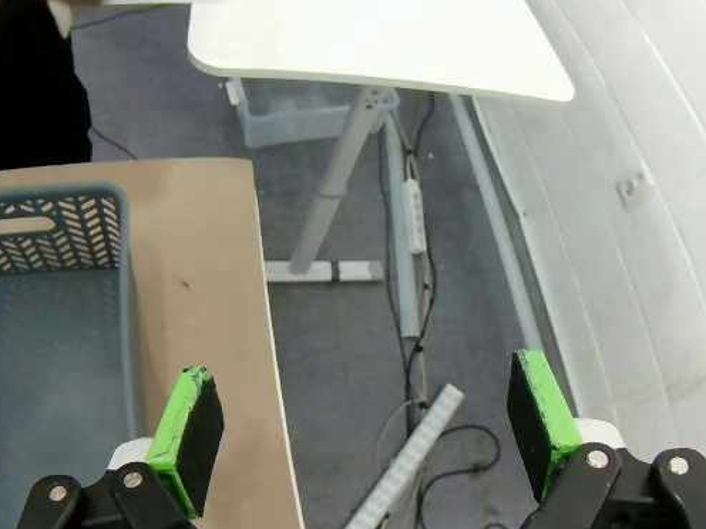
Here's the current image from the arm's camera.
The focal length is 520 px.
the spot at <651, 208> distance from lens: 1.14 m
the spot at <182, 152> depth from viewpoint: 1.57 m
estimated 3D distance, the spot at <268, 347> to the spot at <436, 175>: 1.44 m
